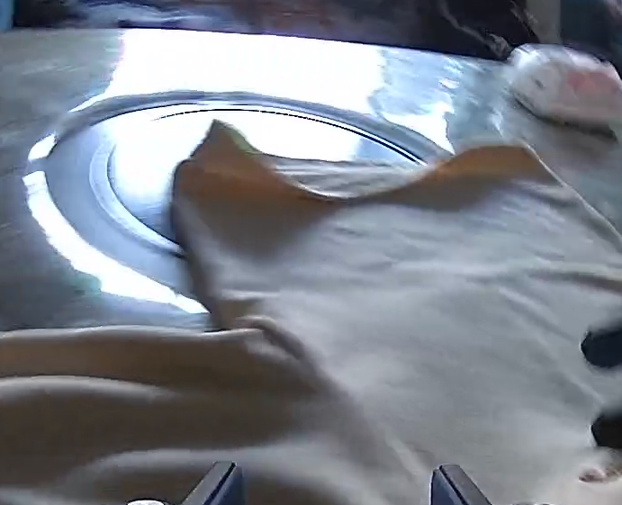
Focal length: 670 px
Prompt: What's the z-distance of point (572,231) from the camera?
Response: 42.4 centimeters

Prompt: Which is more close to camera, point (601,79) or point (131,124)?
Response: point (131,124)

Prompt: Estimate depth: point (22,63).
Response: 53.6 centimeters

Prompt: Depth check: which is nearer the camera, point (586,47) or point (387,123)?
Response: point (387,123)

